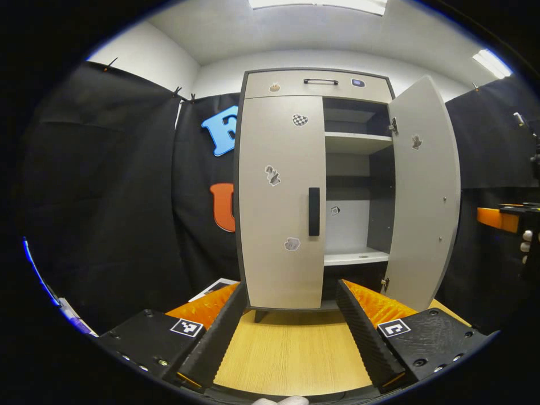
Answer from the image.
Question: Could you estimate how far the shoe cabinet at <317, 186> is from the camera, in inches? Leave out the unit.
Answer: 19.7

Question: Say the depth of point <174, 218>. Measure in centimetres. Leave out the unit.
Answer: 108.3

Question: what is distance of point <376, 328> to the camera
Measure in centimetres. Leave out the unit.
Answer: 6.4

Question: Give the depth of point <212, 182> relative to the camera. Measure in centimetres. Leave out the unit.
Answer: 106.6

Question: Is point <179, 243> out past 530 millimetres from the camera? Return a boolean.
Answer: True

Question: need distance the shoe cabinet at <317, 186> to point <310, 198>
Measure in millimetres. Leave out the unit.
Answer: 48

